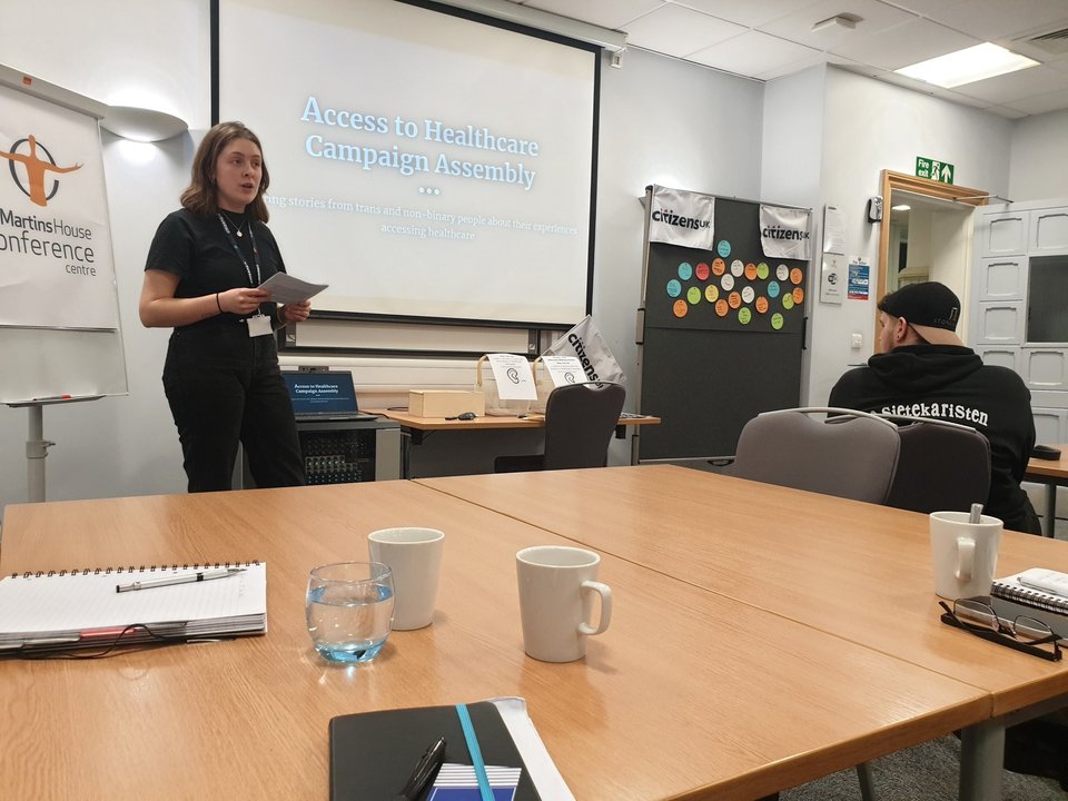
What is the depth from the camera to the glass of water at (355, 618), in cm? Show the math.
Opposite edges: (350, 561), (350, 664)
True span across the line of sight ≈ 9.6 cm
Span in pixels = 664 - 561 = 103 px
Focal length ≈ 780 px
Depth = focal length · true span / span in pixels = 780 · 9.6 / 103 = 72.7 cm
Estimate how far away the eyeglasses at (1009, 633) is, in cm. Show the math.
Opposite edges: (939, 602), (1064, 645)
True span across the line of sight ≈ 14.3 cm
Span in pixels = √((1064 - 939)² + (645 - 602)²) = 132 px
Depth = focal length · true span / span in pixels = 780 · 14.3 / 132 = 84.5 cm
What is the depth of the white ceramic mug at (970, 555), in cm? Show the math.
Opposite edges: (966, 512), (966, 598)
True span across the line of sight ≈ 10.4 cm
Span in pixels = 598 - 512 = 86 px
Depth = focal length · true span / span in pixels = 780 · 10.4 / 86 = 94.3 cm
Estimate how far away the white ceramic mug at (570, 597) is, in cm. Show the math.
Opposite edges: (564, 545), (564, 663)
True span across the line of sight ≈ 11.1 cm
Span in pixels = 663 - 545 = 118 px
Depth = focal length · true span / span in pixels = 780 · 11.1 / 118 = 73.4 cm
